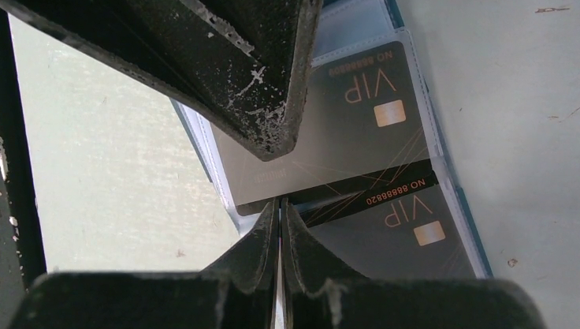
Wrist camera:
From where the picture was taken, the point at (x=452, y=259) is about 6 inches away.
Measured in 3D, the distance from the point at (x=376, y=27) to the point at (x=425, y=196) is 3 inches.
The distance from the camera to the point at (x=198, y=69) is 3 inches.
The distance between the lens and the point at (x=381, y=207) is 6 inches.
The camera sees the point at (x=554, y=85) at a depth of 5 inches.
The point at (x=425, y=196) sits 6 inches from the camera.
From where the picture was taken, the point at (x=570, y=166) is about 6 inches away.
